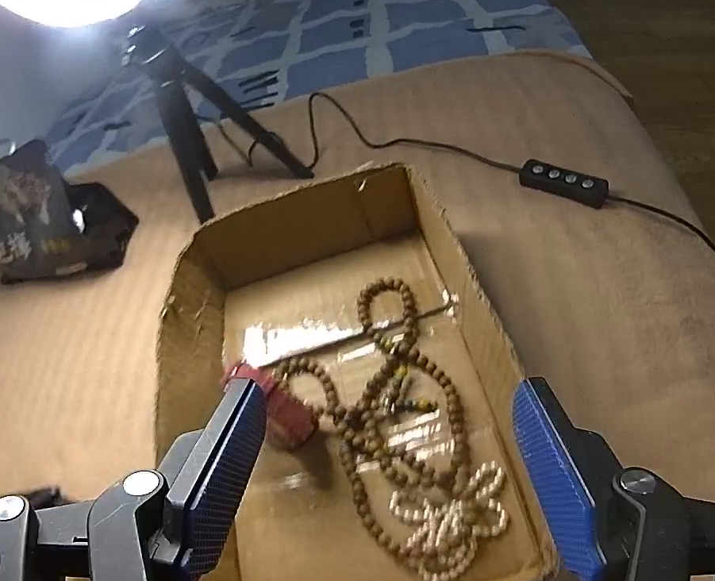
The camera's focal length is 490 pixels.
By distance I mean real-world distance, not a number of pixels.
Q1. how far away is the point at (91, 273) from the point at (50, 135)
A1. ~62.6 cm.

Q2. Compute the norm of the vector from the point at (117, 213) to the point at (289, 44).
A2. ~43.7 cm.

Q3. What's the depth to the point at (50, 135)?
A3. ~84.4 cm.

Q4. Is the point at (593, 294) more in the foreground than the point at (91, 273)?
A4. Yes.

